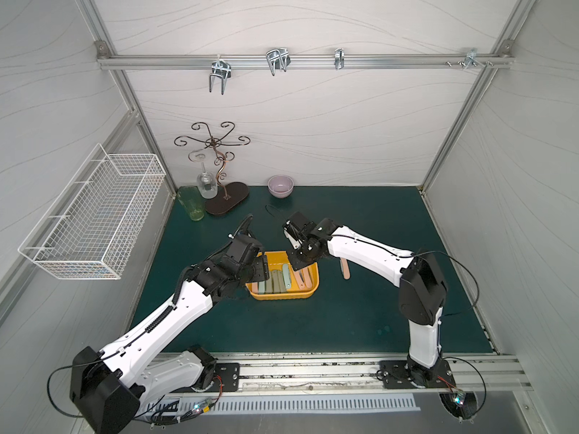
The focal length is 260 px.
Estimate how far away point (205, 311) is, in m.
0.515
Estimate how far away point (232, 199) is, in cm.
118.0
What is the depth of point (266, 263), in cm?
72.9
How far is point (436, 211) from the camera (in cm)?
122.1
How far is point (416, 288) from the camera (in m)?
0.480
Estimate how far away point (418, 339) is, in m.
0.595
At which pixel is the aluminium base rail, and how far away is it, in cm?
(350, 373), 76.8 cm
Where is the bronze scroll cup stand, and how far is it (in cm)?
(228, 199), 117.9 cm
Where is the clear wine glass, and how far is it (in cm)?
(210, 190), 94.3 cm
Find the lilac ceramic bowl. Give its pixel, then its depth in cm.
(279, 187), 120.8 cm
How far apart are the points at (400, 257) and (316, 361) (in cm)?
45.7
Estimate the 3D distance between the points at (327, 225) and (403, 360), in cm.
48.8
